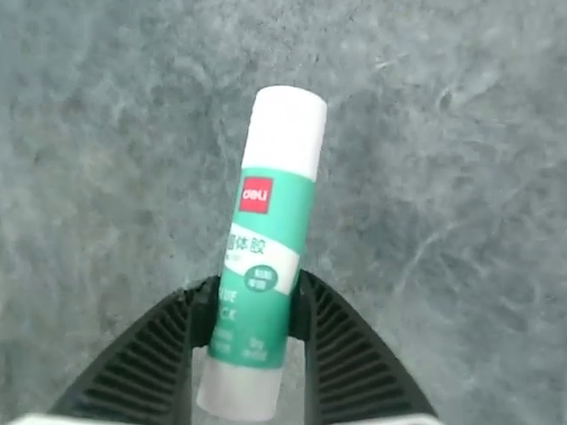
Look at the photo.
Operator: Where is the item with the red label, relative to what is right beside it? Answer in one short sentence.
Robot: The glue stick is between the two black gripper fingers.
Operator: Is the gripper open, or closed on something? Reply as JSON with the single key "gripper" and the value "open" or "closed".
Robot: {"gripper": "closed"}
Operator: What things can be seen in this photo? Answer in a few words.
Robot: A glue stick, black gripper fingers, a grey marbled surface
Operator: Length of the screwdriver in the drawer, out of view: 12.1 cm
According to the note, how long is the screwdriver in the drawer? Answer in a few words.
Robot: 12.1 cm
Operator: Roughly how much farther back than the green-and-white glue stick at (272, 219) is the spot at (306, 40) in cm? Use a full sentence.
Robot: Taking the green-and-white glue stick at (272, 219) as the reference, the spot at (306, 40) is farther away by 5.5 cm.
